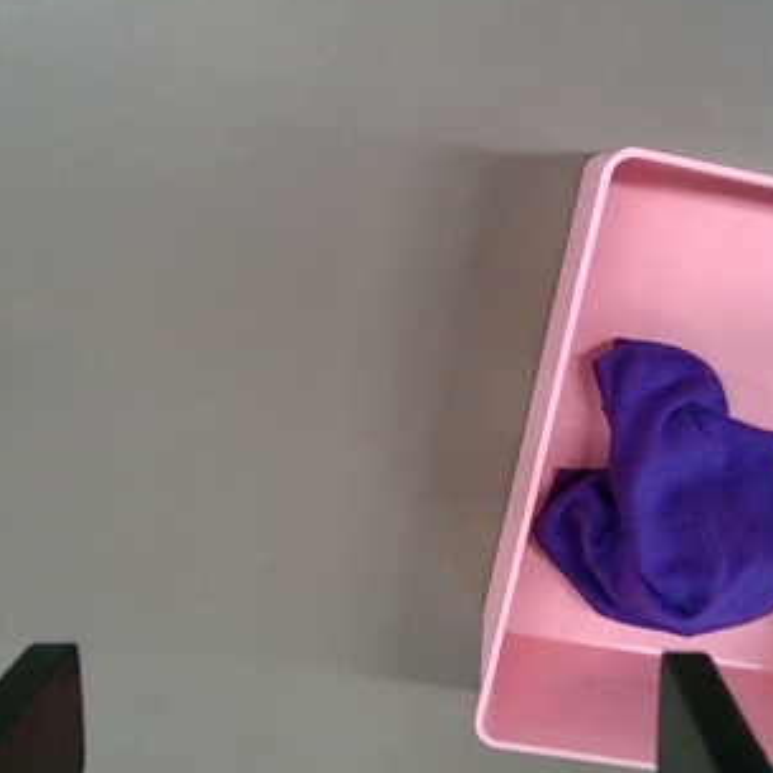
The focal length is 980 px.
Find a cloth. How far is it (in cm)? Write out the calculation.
Location: (677, 520)
Opposite edges: (641, 627), (727, 405)
Span in pixels = √((727 - 641)² + (627 - 405)²) = 238 px
True span ≈ 13.4 cm
Depth = focal length × true span / span in pixels = 980 × 13.4 / 238 = 55.2 cm
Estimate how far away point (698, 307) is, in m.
0.571
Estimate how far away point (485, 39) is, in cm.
53.0
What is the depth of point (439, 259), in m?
0.559
